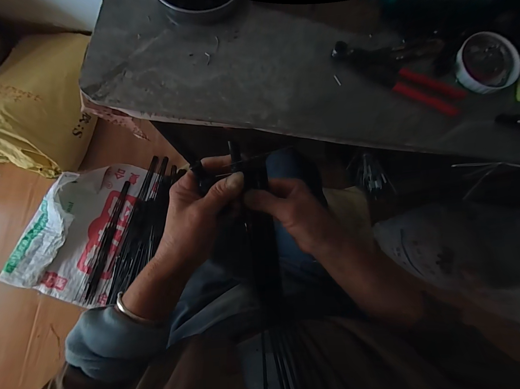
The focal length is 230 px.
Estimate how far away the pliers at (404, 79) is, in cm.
33.3
